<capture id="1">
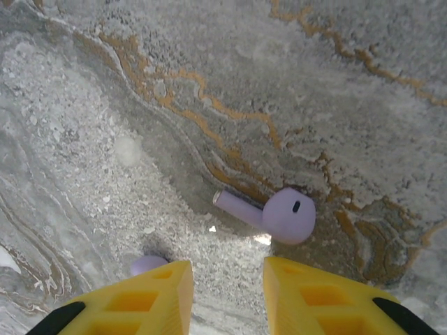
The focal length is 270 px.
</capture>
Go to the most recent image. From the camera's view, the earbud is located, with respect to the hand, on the left.
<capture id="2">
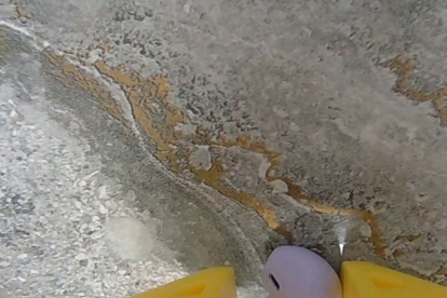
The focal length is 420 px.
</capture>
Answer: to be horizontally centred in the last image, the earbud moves left.
